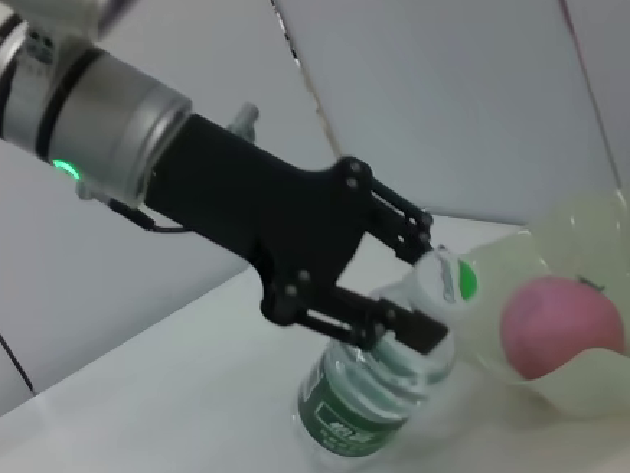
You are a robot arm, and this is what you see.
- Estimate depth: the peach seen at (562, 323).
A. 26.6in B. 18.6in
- B
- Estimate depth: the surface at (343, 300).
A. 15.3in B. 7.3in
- A
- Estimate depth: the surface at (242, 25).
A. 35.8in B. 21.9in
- A
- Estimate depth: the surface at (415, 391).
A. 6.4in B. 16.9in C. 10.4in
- B
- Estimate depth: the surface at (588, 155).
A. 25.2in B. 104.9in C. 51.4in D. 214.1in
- A
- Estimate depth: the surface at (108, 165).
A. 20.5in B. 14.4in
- B
